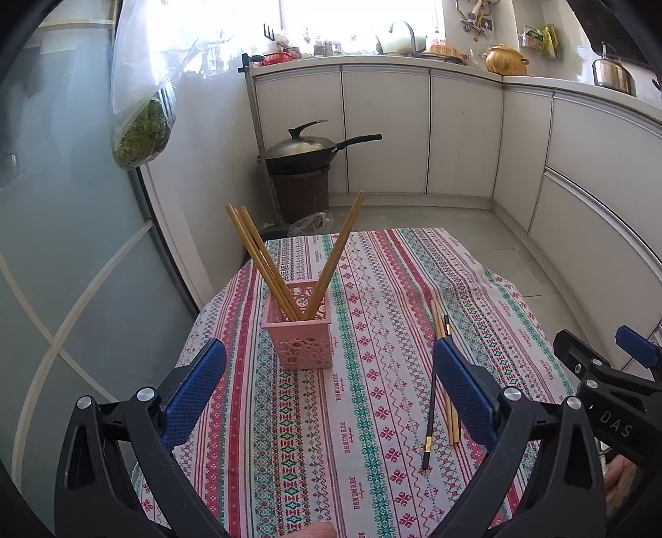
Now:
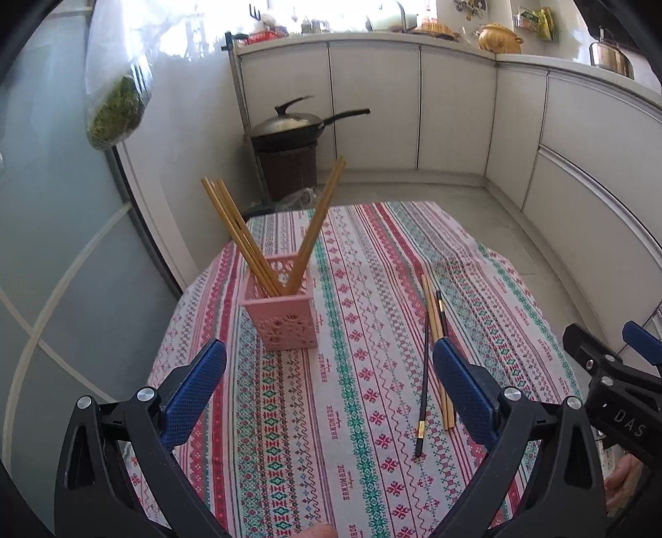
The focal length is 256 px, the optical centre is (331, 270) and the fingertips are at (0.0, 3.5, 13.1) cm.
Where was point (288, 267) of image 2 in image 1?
[306, 293]
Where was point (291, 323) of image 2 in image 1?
[309, 345]
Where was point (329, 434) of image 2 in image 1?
[342, 448]
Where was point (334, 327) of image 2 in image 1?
[347, 349]
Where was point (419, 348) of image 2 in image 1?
[427, 369]
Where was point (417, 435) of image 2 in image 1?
[424, 449]
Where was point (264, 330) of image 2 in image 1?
[282, 351]
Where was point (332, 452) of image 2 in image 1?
[344, 464]
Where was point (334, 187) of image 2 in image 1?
[353, 220]
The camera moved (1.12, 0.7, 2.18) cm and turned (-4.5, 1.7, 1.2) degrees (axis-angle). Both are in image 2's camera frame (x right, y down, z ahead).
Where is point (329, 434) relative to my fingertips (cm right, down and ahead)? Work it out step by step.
Match in image 1: (342, 448)
Lens distortion: too large to triangulate
Depth ≈ 23.3 cm
Right of the camera ≈ -0.1 cm
Down from the camera ≈ 17.6 cm
From the fingertips = (right, down, depth) - fingertips = (-0.1, 17.6, 23.3) - (0.0, 3.5, 13.1) = (-0.1, 14.1, 10.2) cm
Is that point where the fingertips would close? no
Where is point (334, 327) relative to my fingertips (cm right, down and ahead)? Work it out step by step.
Match in image 1: (347, 349)
Lens distortion: small
Without the rotation = (347, 349) rotated by (4.5, -1.7, -1.2) degrees = (341, 327)
Parallax in x = 341 - 334 = 7 px, too small to triangulate
Depth ≈ 34.0 cm
Right of the camera = (x - centre x) * depth / focal length = (334 - 331) * 34.0 / 256 = 0.4 cm
Down from the camera = (y - centre y) * depth / focal length = (327 - 270) * 34.0 / 256 = 7.6 cm
From the fingertips = (right, down, depth) - fingertips = (0.4, 7.6, 34.0) - (0.0, 3.5, 13.1) = (0.4, 4.1, 20.9) cm
Is that point where the fingertips would close? no
